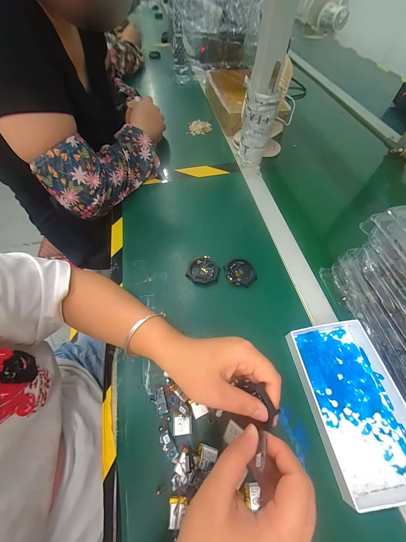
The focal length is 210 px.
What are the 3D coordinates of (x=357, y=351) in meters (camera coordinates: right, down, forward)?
(0.216, 0.112, 0.290)

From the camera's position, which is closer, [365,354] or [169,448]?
[169,448]

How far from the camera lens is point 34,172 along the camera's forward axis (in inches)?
14.01

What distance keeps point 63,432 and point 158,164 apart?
0.513 metres

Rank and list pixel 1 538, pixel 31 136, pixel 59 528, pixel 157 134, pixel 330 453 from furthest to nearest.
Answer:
pixel 157 134 > pixel 31 136 > pixel 59 528 > pixel 330 453 > pixel 1 538

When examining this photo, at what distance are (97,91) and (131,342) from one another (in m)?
0.651

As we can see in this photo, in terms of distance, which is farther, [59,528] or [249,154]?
[249,154]

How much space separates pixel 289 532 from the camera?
0.128 meters

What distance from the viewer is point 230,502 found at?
0.481 ft

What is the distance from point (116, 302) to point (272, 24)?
44.3cm

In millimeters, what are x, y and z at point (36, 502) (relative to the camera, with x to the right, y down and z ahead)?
(-171, 236, 212)

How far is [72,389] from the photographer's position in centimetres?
33.8

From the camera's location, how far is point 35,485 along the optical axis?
0.716ft

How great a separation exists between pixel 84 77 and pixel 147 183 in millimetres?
266

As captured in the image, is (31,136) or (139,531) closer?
(139,531)

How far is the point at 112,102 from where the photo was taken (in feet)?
1.871

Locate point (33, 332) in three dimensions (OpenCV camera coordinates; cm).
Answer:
(-19.8, 7.1, 24.2)

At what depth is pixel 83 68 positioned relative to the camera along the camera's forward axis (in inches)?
17.21

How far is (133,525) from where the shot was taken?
0.266 meters

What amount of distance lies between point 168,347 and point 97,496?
0.925 ft

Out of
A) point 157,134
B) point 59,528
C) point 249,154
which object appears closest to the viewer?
point 59,528

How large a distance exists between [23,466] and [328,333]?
0.396 meters

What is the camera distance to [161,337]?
22.6 cm
